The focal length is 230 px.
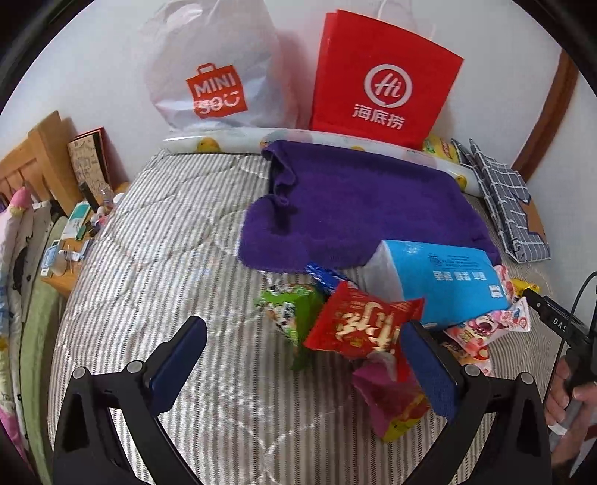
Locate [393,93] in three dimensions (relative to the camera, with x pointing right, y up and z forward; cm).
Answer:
(15.5, 27.7, 30.3)

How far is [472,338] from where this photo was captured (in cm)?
14.2

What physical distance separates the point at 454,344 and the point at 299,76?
50.7cm

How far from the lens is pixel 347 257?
0.22 metres

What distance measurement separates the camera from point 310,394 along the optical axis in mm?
159

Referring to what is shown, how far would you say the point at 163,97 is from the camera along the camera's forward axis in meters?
0.27

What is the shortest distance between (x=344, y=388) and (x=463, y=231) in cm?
30.3

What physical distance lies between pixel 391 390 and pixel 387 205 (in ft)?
0.86

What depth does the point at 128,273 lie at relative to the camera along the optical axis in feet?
0.65

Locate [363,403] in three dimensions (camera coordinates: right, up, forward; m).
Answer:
(0.050, -0.126, 0.158)

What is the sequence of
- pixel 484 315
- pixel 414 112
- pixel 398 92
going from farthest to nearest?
pixel 414 112, pixel 398 92, pixel 484 315

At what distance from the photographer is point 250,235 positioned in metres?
0.21

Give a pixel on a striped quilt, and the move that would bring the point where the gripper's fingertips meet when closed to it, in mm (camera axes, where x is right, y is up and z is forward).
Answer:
(168, 261), offset (-144, 26, 85)

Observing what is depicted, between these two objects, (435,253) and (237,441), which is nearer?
(237,441)

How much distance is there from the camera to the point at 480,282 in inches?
7.12

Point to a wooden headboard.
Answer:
(34,164)

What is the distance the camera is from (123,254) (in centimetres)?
20.9

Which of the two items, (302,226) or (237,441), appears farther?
(302,226)

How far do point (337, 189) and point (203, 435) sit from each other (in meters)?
0.33
